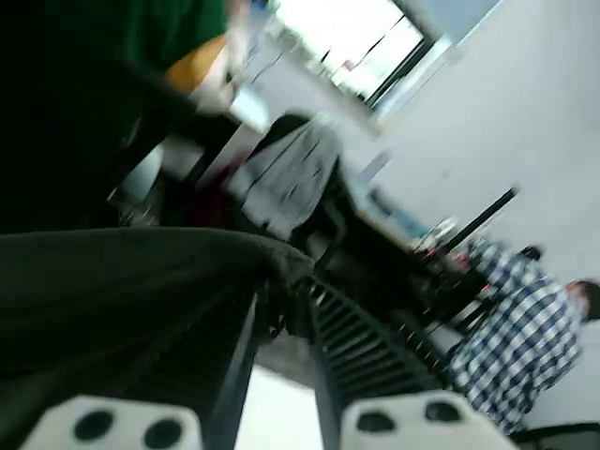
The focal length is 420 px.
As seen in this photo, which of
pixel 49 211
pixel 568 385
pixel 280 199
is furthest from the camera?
pixel 568 385

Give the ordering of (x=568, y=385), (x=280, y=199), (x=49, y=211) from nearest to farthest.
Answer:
(x=49, y=211) < (x=280, y=199) < (x=568, y=385)

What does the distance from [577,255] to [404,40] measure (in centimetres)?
224.7

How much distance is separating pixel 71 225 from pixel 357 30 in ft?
7.308

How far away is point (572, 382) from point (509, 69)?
83.29 inches

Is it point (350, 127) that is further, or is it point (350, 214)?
point (350, 127)

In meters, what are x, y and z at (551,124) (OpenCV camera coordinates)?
(1.737, -0.724, 3.032)

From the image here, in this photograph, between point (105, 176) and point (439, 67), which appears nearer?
point (105, 176)

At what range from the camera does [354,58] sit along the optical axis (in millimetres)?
2658

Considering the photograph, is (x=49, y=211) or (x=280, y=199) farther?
(x=280, y=199)

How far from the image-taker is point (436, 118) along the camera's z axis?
2.985m

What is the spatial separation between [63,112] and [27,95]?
0.185ft

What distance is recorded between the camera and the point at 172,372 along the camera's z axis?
0.293ft

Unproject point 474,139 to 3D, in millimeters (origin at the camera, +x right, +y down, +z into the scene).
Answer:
(1199, -623, 3060)

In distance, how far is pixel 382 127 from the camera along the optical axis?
2.967 meters

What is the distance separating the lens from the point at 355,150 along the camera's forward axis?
9.797ft

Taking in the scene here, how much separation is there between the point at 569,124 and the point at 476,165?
693mm

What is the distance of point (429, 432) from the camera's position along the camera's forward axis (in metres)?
0.071

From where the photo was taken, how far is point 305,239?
1956mm

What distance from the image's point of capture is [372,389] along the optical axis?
0.086 metres

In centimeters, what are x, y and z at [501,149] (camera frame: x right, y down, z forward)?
(140.4, -55.4, 309.5)

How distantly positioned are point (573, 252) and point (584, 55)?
1506mm

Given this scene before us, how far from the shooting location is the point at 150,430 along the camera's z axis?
71mm
